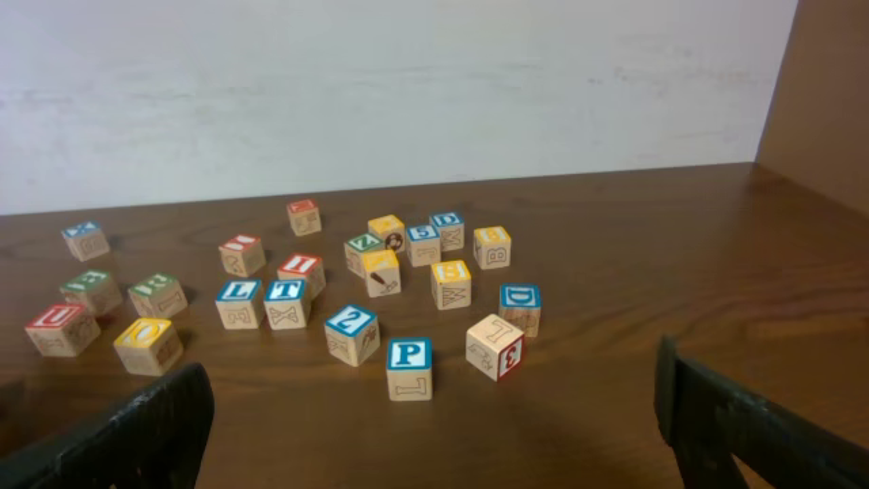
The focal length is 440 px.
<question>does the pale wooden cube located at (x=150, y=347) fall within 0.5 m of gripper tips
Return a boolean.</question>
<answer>true</answer>
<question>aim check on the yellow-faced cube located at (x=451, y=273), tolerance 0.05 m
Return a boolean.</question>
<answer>false</answer>
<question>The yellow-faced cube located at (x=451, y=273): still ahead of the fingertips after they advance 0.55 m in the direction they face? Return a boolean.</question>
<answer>false</answer>
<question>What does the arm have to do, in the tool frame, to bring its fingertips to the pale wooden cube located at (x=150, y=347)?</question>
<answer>left by 0.202 m, down by 0.127 m, forward by 0.180 m</answer>
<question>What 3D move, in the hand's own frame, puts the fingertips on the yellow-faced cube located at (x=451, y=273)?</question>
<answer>right by 0.016 m, down by 0.111 m, forward by 0.264 m</answer>
